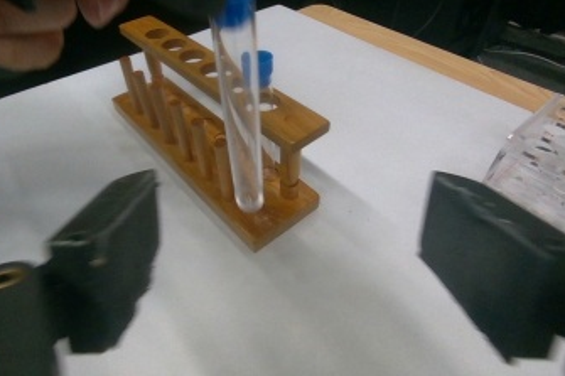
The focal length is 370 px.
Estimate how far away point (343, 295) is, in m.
0.243
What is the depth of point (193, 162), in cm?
31.8
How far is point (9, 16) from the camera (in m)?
0.149
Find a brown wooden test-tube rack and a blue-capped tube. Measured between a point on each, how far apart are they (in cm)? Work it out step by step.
Brown wooden test-tube rack: at (176, 123), depth ≈ 29.2 cm
Blue-capped tube: at (231, 24), depth ≈ 11.2 cm
Difference in the image plane ≈ 5.5 cm
Depth difference = 29.2 − 11.2 = 18.0 cm
Distance = √(difference in the image plane² + depth difference²) = √(5.5² + 18.0²) = 18.8 cm
